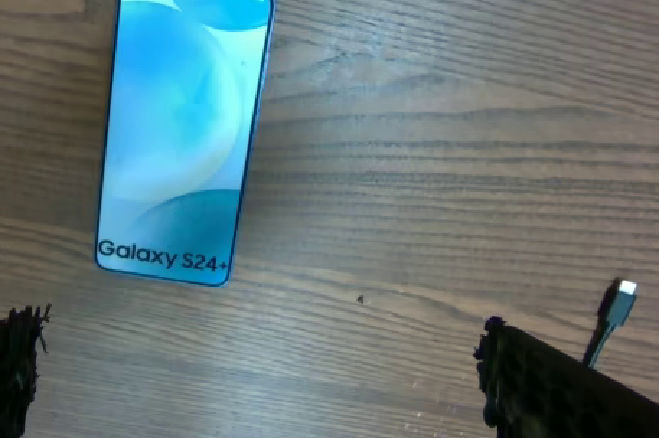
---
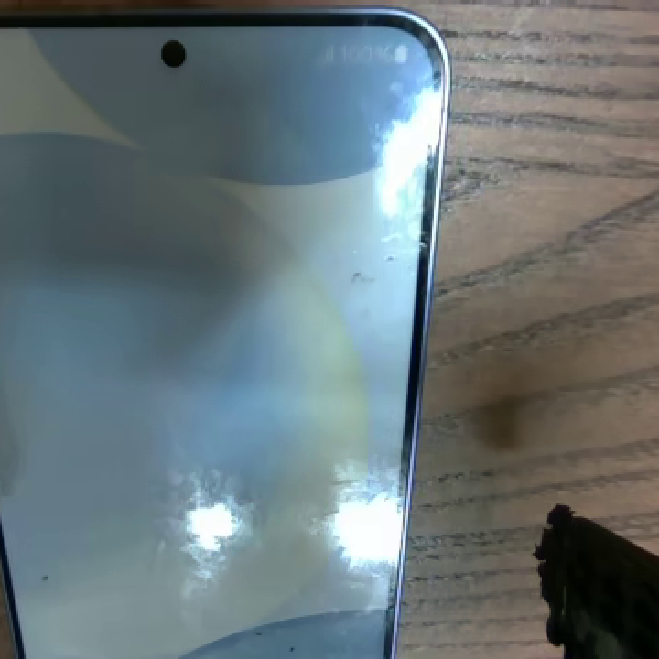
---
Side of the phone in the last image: left.
